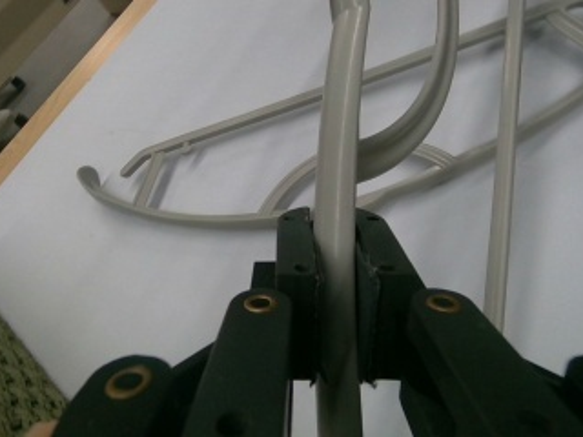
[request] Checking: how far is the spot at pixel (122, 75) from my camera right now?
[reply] ~39.8 centimeters
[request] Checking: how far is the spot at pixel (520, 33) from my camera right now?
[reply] ~22.5 centimeters
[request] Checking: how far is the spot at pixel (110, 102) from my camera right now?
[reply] ~38.1 centimeters
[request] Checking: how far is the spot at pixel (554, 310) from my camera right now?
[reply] ~17.4 centimeters
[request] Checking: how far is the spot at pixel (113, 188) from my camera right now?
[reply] ~31.8 centimeters
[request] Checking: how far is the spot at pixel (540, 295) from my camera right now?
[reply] ~17.9 centimeters
